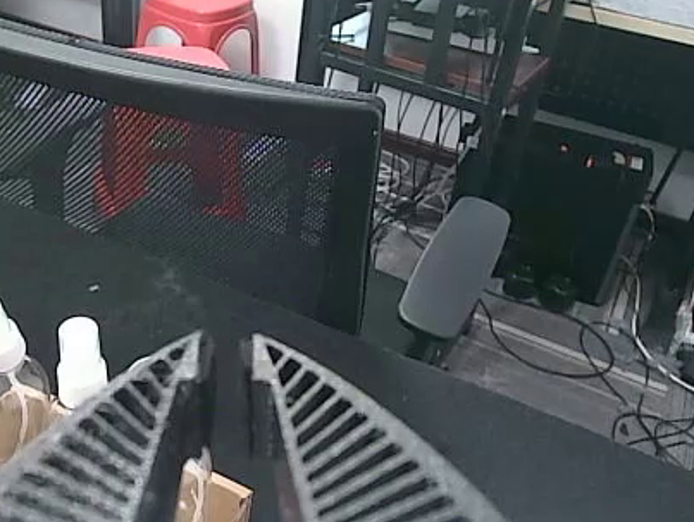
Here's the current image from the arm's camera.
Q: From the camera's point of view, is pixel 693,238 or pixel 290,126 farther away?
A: pixel 693,238
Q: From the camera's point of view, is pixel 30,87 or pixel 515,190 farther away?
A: pixel 515,190
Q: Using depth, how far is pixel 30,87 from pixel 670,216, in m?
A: 1.46 m
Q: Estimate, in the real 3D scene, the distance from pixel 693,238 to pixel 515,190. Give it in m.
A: 0.39 m
